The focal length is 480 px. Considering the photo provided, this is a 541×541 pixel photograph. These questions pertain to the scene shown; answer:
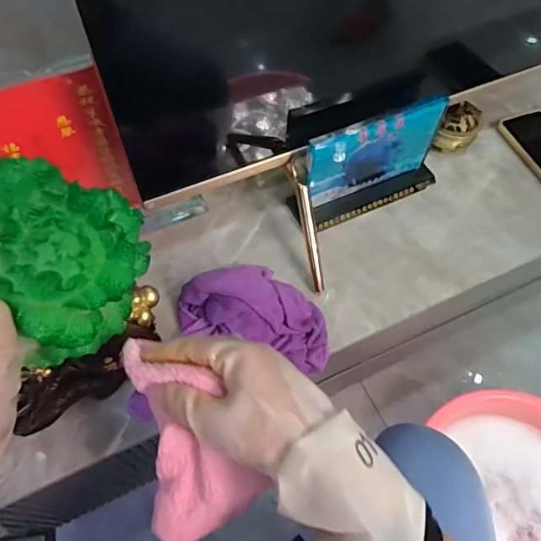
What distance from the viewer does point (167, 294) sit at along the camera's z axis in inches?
22.73

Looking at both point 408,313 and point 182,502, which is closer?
point 182,502

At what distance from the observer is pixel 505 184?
0.655 metres

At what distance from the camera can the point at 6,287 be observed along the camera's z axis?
0.341 m

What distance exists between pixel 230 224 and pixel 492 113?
1.420ft

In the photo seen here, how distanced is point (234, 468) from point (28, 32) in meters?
0.479

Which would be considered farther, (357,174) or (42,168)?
(357,174)

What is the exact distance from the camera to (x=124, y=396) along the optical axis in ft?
1.683

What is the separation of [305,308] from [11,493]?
0.335 meters

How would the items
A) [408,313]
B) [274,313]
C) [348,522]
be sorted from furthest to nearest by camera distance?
[408,313] > [274,313] > [348,522]

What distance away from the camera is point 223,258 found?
0.599 meters

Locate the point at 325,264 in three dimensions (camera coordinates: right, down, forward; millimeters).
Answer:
(67, -8, 597)

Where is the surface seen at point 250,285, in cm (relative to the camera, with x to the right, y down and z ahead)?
(-2.2, 1.6, 51.0)

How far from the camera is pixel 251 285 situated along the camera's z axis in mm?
512

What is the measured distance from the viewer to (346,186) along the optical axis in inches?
24.22

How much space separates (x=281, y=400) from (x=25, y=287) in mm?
199

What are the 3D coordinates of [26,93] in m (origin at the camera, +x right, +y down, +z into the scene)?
(-0.219, -0.159, 0.420)

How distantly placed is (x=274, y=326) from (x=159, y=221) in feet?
0.710

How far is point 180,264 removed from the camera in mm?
594

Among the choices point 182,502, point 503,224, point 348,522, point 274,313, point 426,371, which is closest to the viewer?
point 348,522

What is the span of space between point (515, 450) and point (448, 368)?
16.8 cm

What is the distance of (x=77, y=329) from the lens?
360mm

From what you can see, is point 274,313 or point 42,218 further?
point 274,313
